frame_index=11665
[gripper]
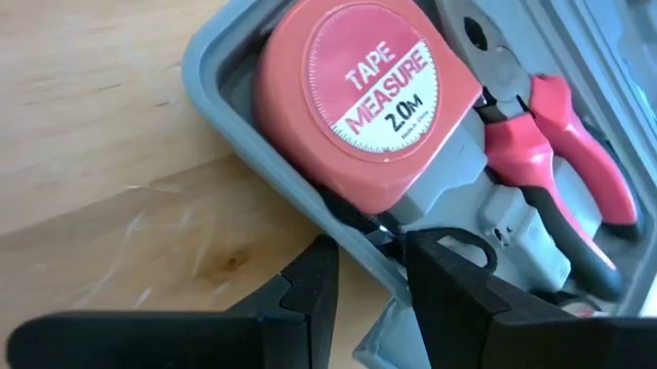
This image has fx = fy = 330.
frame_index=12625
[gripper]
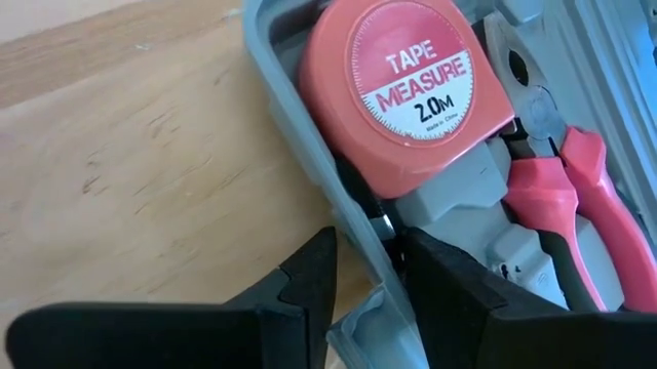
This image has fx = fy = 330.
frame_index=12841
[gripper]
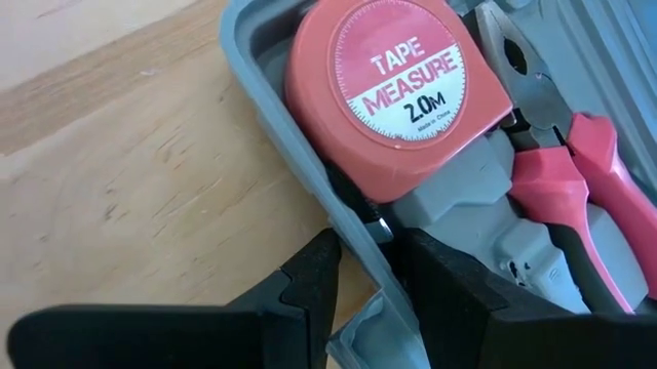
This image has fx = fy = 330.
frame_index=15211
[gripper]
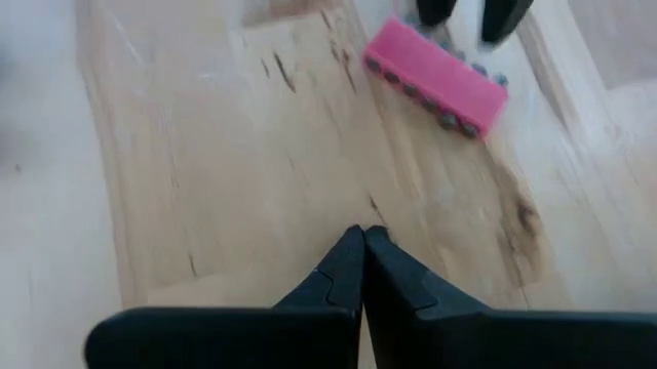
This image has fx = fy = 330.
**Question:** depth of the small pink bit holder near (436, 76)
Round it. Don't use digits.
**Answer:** eleven centimetres

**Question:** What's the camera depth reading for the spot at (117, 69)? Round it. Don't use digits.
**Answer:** eleven centimetres

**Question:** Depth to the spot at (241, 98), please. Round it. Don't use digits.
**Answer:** eleven centimetres

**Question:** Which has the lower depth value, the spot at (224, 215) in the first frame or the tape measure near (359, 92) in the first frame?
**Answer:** the tape measure near (359, 92) in the first frame

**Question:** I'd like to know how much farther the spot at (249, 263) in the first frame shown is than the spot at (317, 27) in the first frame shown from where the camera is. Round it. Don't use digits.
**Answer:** three centimetres

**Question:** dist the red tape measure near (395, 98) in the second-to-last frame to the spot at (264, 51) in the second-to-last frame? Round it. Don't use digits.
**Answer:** four centimetres

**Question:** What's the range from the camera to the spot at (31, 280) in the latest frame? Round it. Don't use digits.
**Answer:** ten centimetres

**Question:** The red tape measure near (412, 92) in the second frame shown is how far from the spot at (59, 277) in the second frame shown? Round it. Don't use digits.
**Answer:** eleven centimetres

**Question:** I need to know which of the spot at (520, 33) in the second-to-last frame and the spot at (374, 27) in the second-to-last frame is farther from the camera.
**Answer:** the spot at (520, 33) in the second-to-last frame

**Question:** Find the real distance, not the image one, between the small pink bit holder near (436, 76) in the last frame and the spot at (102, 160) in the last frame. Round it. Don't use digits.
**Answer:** eleven centimetres

